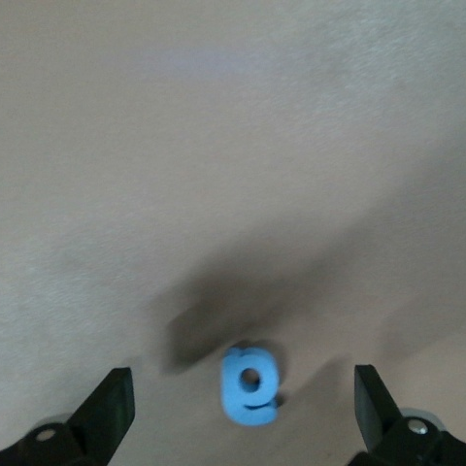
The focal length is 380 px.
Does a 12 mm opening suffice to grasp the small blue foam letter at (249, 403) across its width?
no
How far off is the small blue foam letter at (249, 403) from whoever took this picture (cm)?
16.2 cm, roughly.
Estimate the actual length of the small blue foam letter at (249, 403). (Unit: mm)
Approximately 35 mm.
